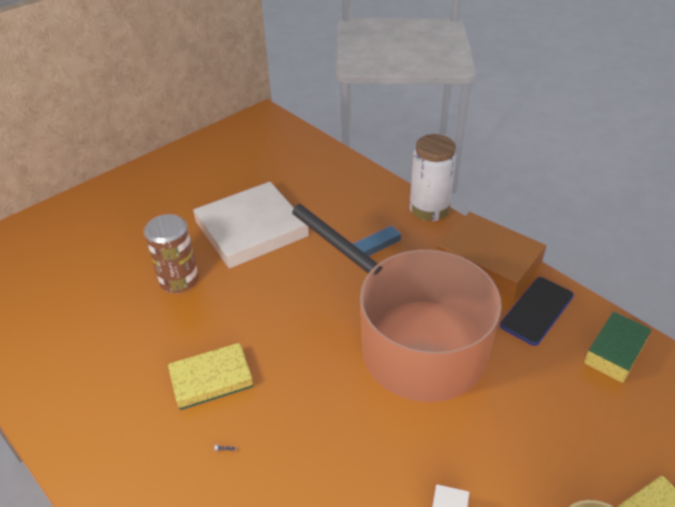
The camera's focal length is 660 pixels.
Operator: For this photo, is the sponge at [210, 376] or the block at [379, 240] closer to the camera?
Robot: sponge
Operator: Distance of point [434, 334] from the lens (cm)?
Robot: 102.5
Operator: the depth at the can at [172, 252] (cm)?
Robot: 104.3
